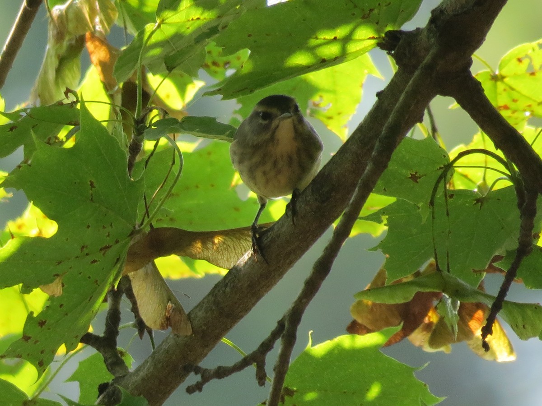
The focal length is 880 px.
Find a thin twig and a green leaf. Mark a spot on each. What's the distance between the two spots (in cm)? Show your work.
Thin twig: pixel (239, 364), depth ≈ 31.7 cm
Green leaf: pixel (449, 233), depth ≈ 36.0 cm
Offset across the image ≈ 9.6 cm
Depth offset = 36.0 − 31.7 = 4.3 cm
Distance = √(offset across the image² + depth offset²) = √(9.6² + 4.3²) = 10.5 cm
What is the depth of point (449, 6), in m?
0.316
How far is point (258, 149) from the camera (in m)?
0.482
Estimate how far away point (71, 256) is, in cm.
32.7
